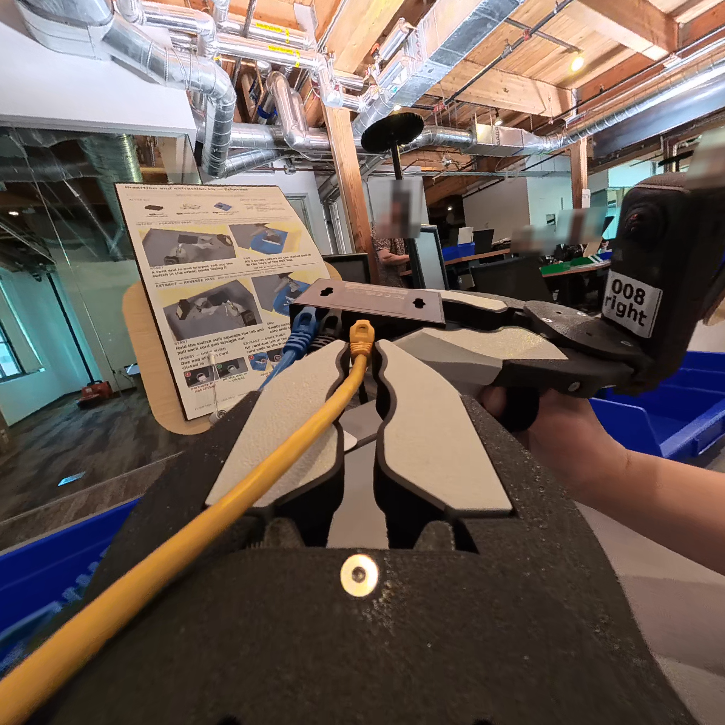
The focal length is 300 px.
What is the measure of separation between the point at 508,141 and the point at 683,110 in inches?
93.79

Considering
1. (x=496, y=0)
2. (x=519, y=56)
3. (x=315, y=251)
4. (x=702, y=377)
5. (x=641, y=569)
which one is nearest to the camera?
(x=641, y=569)

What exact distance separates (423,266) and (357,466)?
0.788 metres

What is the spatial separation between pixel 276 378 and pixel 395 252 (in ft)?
10.520

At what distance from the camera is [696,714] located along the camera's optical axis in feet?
0.558

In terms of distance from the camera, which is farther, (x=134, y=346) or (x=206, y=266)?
(x=206, y=266)

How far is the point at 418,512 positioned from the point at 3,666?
0.365m

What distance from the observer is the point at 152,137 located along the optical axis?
3.007 meters

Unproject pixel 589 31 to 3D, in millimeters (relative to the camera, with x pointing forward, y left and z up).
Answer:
(3714, -2769, 4036)

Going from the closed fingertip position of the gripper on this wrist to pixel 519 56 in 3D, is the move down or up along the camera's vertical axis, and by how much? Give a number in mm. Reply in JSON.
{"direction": "up", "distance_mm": 3923}

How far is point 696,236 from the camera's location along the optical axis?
0.454 feet

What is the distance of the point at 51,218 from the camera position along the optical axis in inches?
186.32

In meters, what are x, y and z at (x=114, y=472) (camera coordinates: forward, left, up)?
(2.458, 2.004, -0.887)

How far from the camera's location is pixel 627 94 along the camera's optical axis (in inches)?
176.55

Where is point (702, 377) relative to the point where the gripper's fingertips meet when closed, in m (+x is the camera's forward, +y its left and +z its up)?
(0.254, -0.446, -0.028)

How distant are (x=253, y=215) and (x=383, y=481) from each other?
61.4 centimetres

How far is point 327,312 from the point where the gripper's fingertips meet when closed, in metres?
0.028

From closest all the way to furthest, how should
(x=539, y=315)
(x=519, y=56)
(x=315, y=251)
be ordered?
(x=539, y=315), (x=315, y=251), (x=519, y=56)

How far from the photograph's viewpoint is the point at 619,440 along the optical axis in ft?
1.065

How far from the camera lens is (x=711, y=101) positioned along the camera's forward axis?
4147mm

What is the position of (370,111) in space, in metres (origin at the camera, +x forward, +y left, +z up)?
(3.069, -0.078, 2.531)

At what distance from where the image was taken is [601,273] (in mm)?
3949

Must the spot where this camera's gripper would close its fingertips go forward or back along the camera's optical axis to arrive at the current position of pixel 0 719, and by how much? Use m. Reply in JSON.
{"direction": "back", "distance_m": 0.108}

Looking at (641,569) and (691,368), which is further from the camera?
(691,368)

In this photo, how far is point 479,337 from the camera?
153 mm

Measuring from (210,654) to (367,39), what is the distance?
3569 millimetres

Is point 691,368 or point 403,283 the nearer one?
point 691,368
